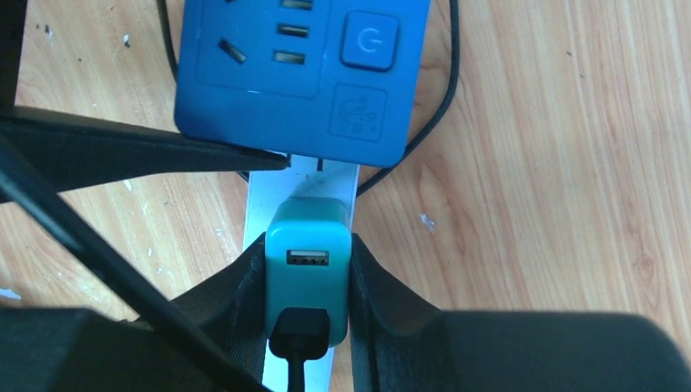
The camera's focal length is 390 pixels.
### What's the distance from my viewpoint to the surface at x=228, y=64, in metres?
0.093 metres.

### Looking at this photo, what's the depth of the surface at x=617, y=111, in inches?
6.8 inches.

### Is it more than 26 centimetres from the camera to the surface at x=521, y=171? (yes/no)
No.

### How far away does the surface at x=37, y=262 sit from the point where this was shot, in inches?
8.2 inches.

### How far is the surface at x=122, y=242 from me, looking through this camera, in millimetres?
202 millimetres.

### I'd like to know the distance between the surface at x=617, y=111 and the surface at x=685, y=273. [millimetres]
81 millimetres.

